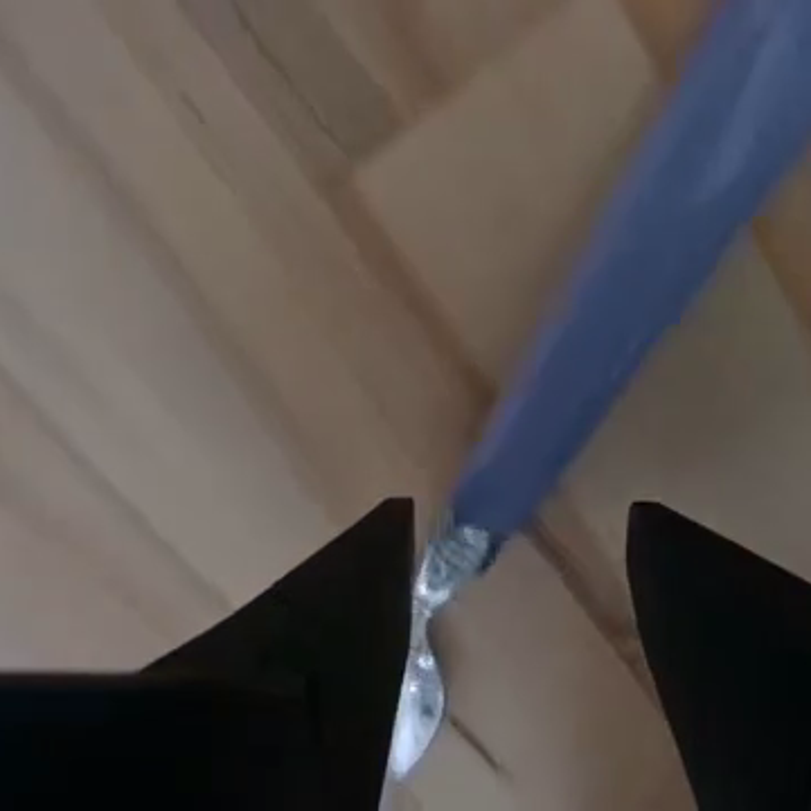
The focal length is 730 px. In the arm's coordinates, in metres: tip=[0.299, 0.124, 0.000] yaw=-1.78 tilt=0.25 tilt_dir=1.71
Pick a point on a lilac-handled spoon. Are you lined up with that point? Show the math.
Lilac-handled spoon: pixel (645, 293)
Going straight down, the gripper lands at: (541, 520)
Offset right in the image ≈ 0.013 m
Offset up in the image ≈ 0.037 m
Image right, in the arm's axes = (cos(yaw), sin(yaw)) = (cos(-1.78), sin(-1.78)) = (-0.208, -0.978)
Image up, in the arm's axes = (-sin(yaw), cos(yaw)) = (0.978, -0.208)
Move = offset right × image right + offset up × image up = 0.013 × (-0.208, -0.978) + 0.037 × (0.978, -0.208) = (0.033, -0.020) m
Goal = tip + move = (0.299, 0.124) + (0.033, -0.020) = (0.332, 0.104) m
Length of the move = √(0.033² + (-0.020)²) = 0.039 m
Lined up (within 0.02 m)? 0.039 ≥ 0.02, so no
